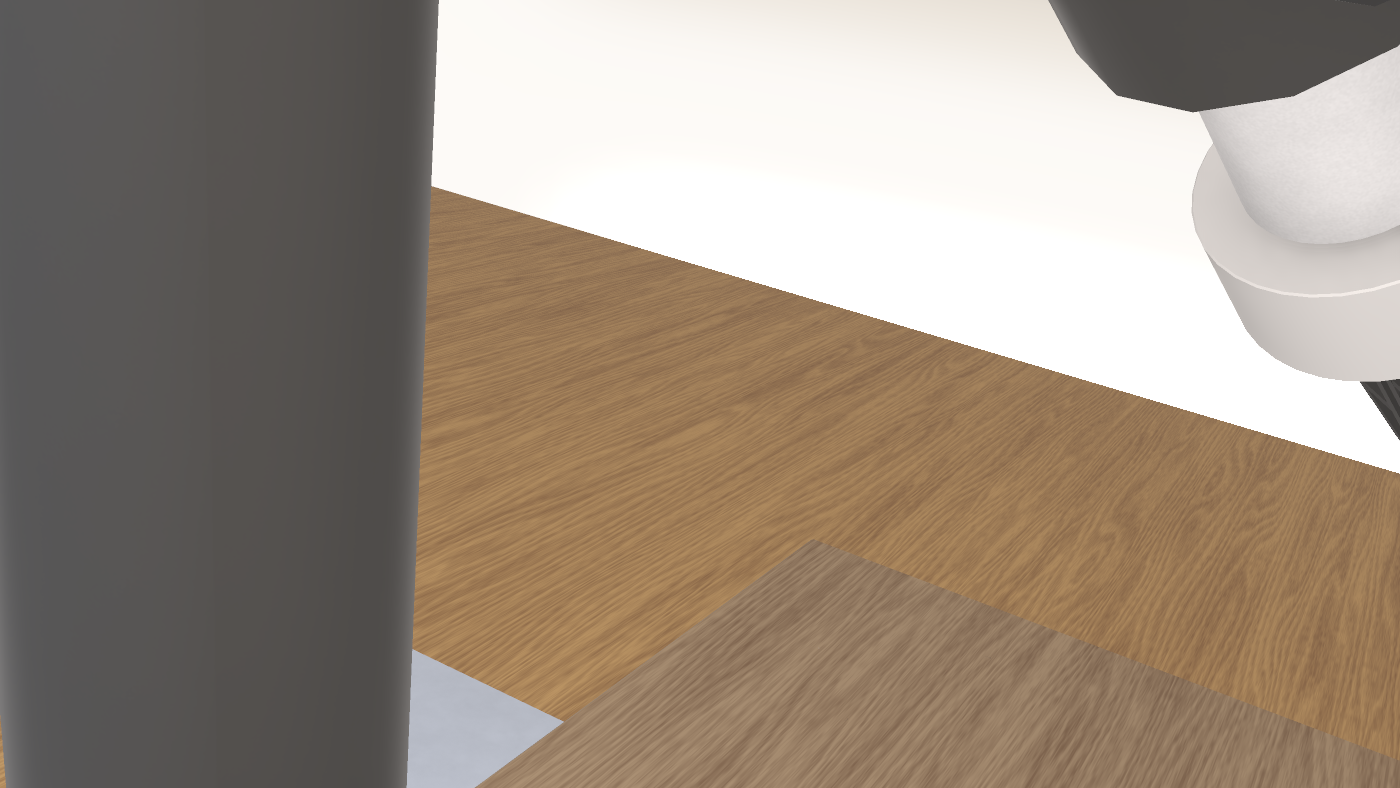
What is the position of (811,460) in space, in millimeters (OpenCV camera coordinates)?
(275, 164, 3391)

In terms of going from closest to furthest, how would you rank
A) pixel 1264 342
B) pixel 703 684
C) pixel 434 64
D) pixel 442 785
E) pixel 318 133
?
pixel 318 133
pixel 434 64
pixel 1264 342
pixel 703 684
pixel 442 785

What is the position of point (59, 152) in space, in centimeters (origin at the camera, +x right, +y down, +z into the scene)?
(-9.8, -3.7, 21.1)

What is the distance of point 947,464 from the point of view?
138.52 inches

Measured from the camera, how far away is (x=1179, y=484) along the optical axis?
144.09 inches

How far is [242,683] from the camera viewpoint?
247 millimetres

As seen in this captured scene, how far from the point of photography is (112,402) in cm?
22.4

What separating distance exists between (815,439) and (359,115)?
10.932 feet

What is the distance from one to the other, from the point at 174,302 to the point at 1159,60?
0.576 feet

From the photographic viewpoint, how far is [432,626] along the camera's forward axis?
7.756 ft

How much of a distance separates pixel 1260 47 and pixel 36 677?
0.244 meters

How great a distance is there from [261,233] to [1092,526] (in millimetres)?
3240

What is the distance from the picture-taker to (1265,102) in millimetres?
270

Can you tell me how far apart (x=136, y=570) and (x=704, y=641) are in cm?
54.5

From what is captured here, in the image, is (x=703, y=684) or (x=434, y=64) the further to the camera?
(x=703, y=684)

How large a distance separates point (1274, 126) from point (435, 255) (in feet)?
14.649

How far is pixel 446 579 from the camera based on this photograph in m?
2.528

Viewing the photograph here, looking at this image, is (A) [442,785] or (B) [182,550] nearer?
(B) [182,550]

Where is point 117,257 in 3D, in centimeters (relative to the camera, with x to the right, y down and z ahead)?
(-9.1, -2.1, 21.6)

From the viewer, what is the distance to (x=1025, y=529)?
319.7cm

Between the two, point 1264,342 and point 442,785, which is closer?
point 1264,342

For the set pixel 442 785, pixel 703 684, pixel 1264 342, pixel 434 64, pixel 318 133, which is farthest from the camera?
pixel 442 785

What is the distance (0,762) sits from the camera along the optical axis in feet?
6.082
